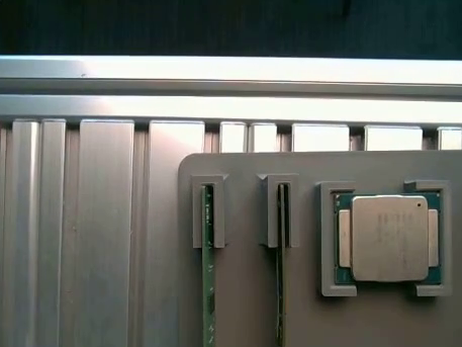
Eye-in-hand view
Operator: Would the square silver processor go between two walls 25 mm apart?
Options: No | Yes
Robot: No
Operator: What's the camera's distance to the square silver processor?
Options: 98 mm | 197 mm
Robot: 197 mm
